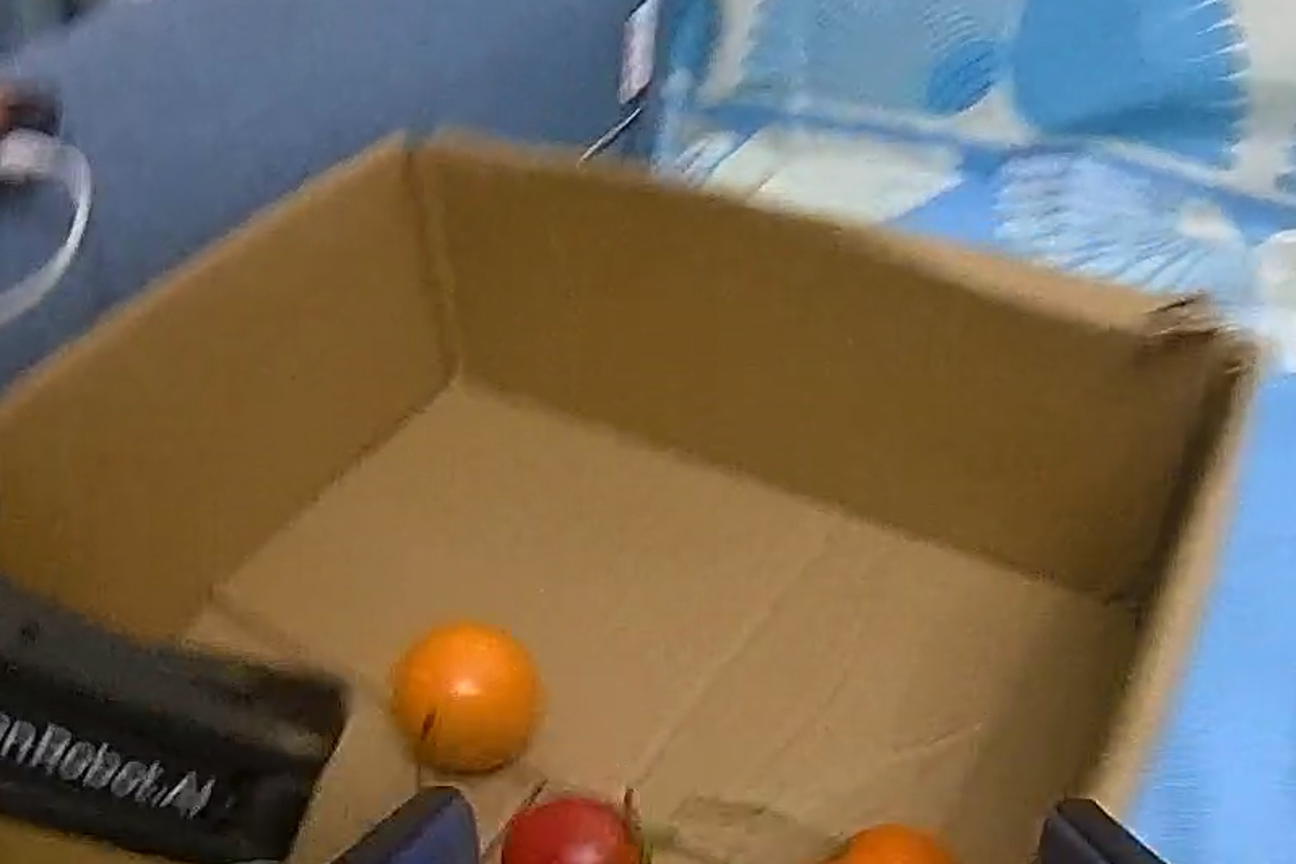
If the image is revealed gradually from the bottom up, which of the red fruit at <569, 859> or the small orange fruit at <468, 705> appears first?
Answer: the red fruit
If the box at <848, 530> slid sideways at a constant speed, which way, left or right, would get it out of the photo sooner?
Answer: right
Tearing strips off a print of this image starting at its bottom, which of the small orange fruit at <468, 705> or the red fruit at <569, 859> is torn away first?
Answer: the red fruit
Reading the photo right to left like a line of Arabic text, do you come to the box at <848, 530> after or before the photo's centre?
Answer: before
